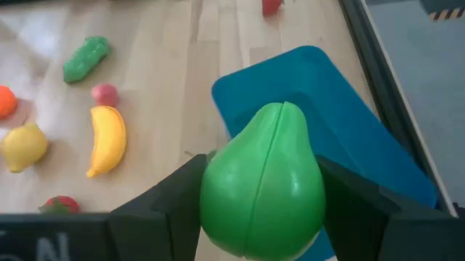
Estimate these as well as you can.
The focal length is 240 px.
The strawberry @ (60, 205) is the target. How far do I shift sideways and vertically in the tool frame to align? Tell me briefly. The gripper should go 193 millimetres left and 108 millimetres down.
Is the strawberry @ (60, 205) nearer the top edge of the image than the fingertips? No.
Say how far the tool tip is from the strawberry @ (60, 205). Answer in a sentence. The distance separating the strawberry @ (60, 205) from the fingertips is 247 millimetres.
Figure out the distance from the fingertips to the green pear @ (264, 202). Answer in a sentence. Right now, the green pear @ (264, 202) is 34 millimetres from the gripper tips.
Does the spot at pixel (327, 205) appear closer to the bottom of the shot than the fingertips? Yes.
